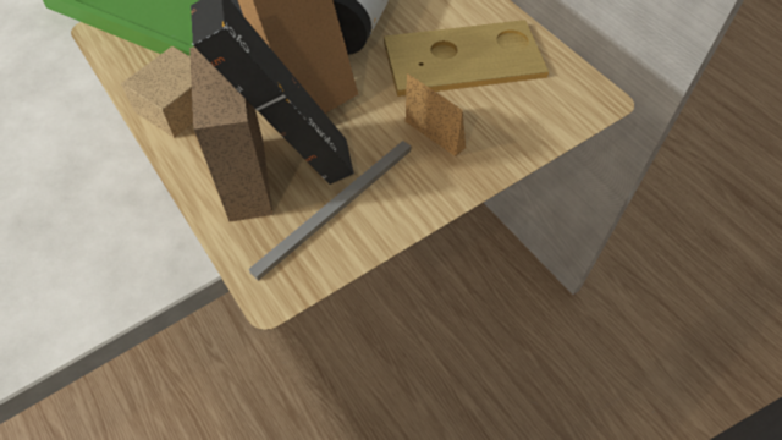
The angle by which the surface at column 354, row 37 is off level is 90°.
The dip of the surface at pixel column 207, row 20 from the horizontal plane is 24°.
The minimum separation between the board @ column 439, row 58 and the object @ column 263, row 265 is 6.5 cm.
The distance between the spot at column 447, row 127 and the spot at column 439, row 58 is 12.7 cm.
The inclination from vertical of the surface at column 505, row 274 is 90°.
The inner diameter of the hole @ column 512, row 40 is 3.4 cm.
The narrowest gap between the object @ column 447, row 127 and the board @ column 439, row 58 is 2.6 cm.
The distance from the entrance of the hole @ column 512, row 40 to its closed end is 0.4 cm.
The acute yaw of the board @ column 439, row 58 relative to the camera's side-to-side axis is 10°.
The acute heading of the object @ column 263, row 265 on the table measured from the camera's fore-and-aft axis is 42°.
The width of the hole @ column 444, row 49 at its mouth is 2.9 cm.
